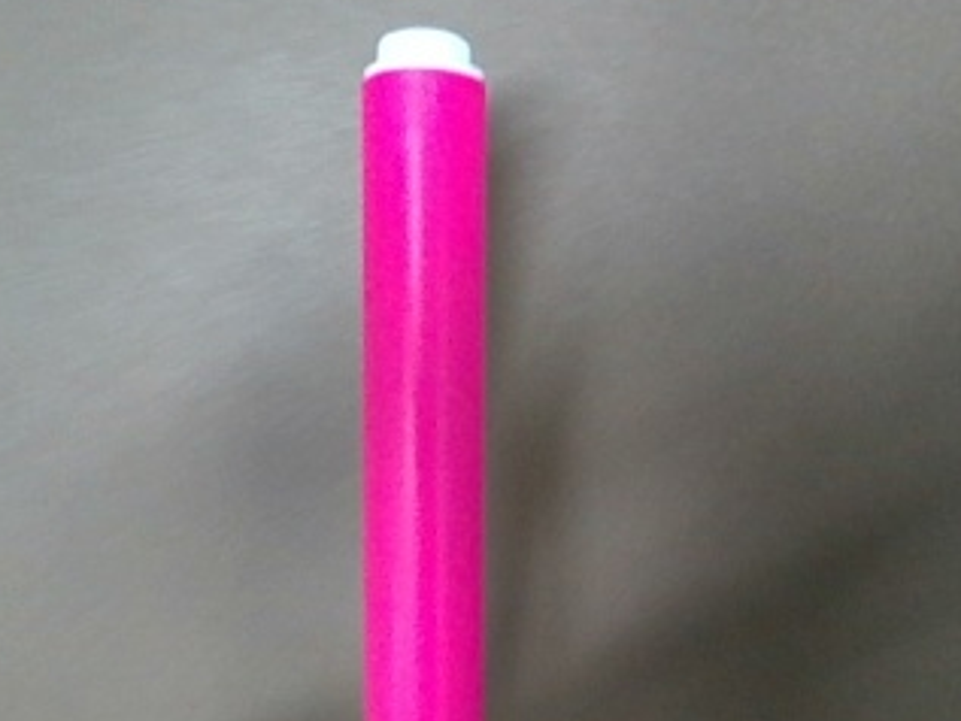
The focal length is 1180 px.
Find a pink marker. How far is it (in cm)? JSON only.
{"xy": [419, 86], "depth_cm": 12.7}
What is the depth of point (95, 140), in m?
0.171
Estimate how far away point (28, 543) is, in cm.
17.9
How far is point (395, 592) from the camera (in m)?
0.138
